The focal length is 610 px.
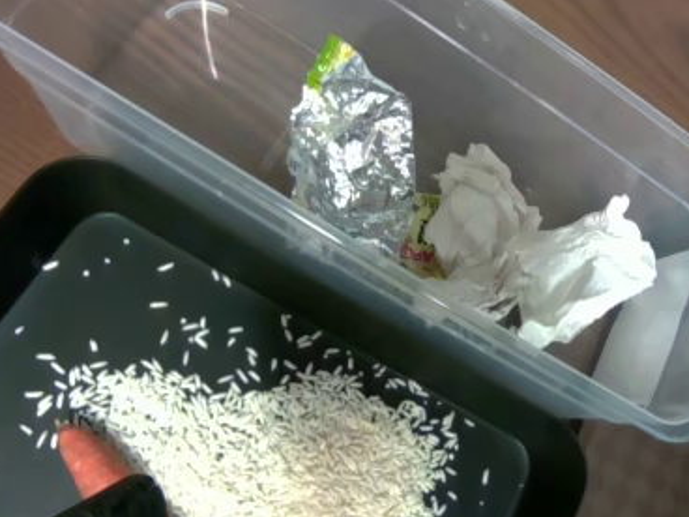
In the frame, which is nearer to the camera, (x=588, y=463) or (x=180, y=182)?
(x=180, y=182)

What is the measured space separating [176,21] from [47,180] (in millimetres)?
117

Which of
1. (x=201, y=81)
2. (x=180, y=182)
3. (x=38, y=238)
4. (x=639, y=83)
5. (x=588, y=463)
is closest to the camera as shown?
(x=180, y=182)

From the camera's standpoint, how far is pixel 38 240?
0.915ft

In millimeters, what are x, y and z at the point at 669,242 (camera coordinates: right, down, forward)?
(170, -9, 297)

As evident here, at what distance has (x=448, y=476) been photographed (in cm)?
29.0

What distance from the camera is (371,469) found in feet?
0.928

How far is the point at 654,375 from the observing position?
26.2 centimetres

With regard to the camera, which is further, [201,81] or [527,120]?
[201,81]

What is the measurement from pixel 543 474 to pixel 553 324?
3.03 inches

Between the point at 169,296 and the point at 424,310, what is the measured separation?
0.128 meters

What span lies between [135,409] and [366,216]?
0.133 meters

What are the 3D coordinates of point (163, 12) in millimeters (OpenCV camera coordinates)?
(-90, -125, 334)

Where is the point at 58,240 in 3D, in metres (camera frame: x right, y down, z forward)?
(-0.123, -0.007, 0.288)

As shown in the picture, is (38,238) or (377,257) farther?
(38,238)

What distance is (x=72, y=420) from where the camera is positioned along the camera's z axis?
27.0cm

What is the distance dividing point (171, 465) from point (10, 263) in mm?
106

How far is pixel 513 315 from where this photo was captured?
0.306 metres

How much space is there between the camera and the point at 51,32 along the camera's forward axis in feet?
0.896

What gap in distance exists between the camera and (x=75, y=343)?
27.9 cm

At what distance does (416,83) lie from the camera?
0.314 m

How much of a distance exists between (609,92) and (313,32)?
157 millimetres

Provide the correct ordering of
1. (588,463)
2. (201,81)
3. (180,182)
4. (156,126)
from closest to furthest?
(156,126), (180,182), (588,463), (201,81)
